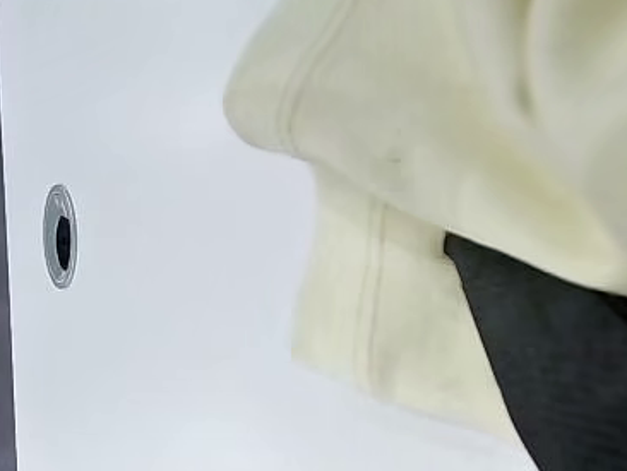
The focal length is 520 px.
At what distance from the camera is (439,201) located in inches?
3.20

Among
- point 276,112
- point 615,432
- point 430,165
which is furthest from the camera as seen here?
point 276,112

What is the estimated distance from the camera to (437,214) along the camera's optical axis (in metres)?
0.082

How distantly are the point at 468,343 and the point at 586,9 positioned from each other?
0.056m

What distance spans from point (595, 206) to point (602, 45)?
0.019 m

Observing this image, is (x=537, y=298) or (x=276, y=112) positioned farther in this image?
(x=276, y=112)

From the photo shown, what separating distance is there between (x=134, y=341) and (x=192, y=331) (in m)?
0.058

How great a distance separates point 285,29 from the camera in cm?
12.0

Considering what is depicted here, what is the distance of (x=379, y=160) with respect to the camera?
0.090m

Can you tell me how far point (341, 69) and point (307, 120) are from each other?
0.012m

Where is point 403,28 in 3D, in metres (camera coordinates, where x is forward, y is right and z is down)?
(0.085, 0.014, -0.033)

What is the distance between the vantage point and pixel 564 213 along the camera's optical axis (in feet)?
0.229

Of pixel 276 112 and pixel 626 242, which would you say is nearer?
pixel 626 242

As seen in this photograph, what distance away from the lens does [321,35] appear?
0.101 metres

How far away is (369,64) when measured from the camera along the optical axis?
8.9cm

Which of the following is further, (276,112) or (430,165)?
(276,112)

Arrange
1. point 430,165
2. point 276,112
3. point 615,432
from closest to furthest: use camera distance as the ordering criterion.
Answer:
point 615,432 < point 430,165 < point 276,112

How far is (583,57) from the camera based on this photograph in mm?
67

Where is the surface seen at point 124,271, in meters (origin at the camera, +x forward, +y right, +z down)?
(0.242, -0.092, 0.018)

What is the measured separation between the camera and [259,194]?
0.519ft

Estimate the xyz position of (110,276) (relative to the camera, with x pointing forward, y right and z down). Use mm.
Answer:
(256, -105, 21)

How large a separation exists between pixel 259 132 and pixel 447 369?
7.0 cm

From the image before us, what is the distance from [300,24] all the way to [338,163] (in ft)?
0.117
